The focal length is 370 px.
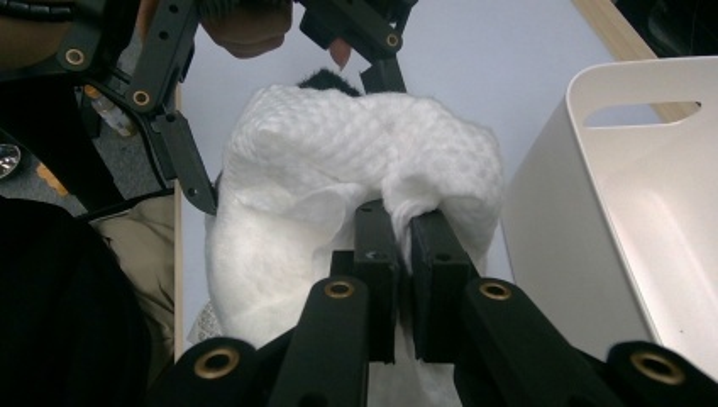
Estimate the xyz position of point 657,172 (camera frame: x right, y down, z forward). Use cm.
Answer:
(26.5, -2.8, 32.4)

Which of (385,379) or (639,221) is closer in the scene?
(385,379)

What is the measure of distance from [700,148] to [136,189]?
1259mm

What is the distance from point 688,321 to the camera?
293mm

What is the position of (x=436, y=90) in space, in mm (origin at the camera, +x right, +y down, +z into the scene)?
(87, -126, 413)

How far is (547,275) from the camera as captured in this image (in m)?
0.249

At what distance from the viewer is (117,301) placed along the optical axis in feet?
1.238

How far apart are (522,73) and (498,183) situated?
0.392 meters

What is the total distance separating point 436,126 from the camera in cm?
9.6

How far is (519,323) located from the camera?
60 millimetres

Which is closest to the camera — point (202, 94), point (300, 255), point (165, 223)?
point (300, 255)

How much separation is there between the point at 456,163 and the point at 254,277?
0.066 meters

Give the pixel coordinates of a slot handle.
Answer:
(632, 109)

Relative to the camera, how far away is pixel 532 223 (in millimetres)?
269

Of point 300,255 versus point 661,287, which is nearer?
point 300,255

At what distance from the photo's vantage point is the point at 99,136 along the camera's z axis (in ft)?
3.945

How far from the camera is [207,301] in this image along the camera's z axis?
12.10 inches

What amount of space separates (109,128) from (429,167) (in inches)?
56.20
